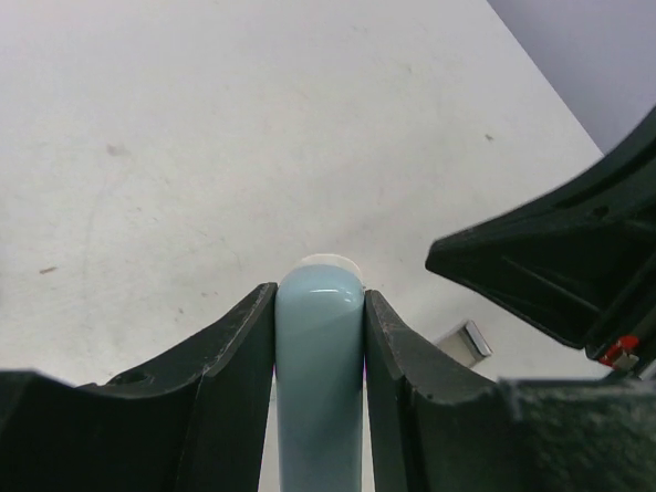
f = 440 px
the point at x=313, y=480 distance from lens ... 0.133 m
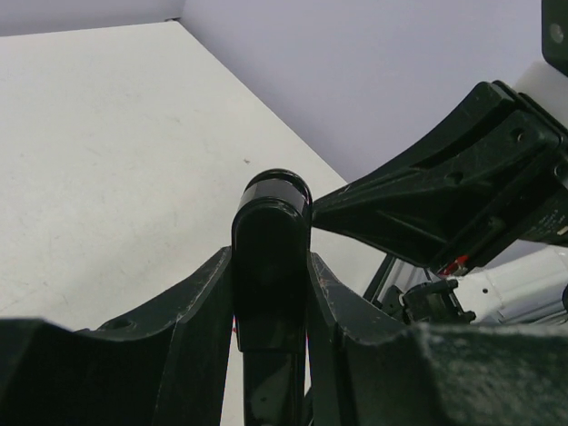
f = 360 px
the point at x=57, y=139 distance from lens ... 0.494 m
